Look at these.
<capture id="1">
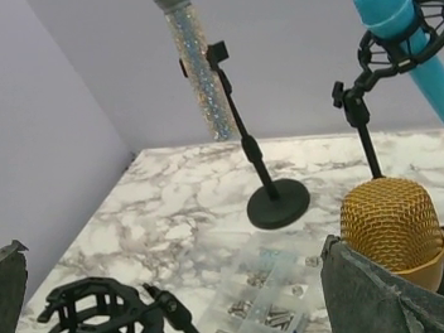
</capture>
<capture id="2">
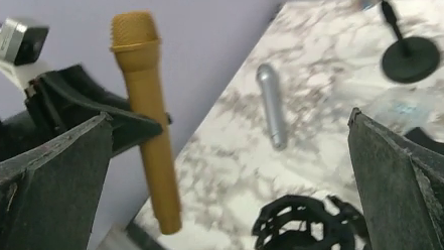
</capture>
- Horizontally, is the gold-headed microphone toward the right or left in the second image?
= left
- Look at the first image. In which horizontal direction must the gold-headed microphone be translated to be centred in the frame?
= left
